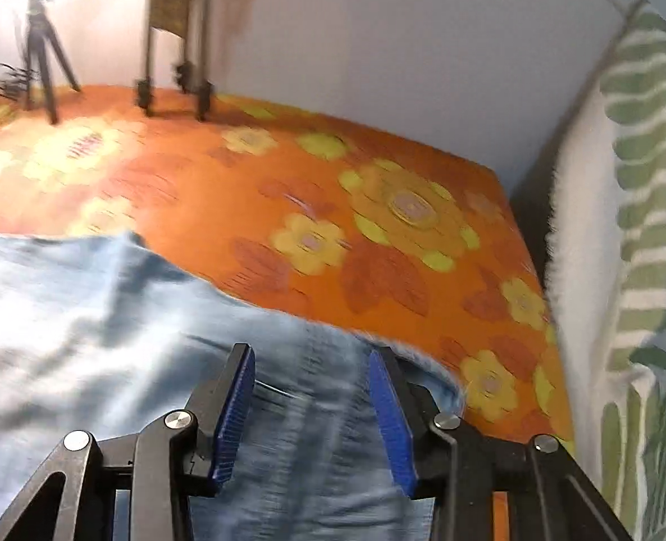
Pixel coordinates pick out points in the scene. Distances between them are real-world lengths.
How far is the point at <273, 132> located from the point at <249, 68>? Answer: Straight-line distance, the point at <273, 132> to the point at <249, 68>: 5 inches.
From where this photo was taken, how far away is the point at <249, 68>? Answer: In camera coordinates, the point at <249, 68> has a depth of 17 inches.
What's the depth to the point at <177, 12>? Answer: The depth at the point at <177, 12> is 13 inches.
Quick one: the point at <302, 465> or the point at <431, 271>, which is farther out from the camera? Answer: Comparing the point at <431, 271> with the point at <302, 465>, the object at greater depth is the point at <431, 271>.
